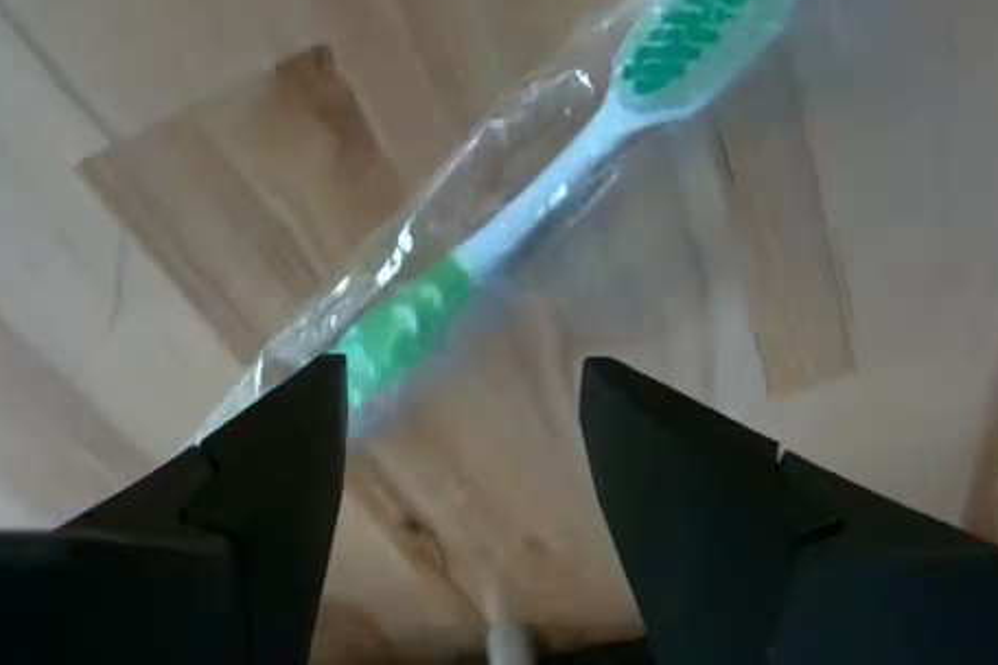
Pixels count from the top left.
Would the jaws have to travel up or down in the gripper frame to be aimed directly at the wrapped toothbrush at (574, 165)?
Up.
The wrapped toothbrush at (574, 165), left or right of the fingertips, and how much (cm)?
Right: 1.5 centimetres.
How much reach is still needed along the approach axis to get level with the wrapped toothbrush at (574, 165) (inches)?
0.3 inches.
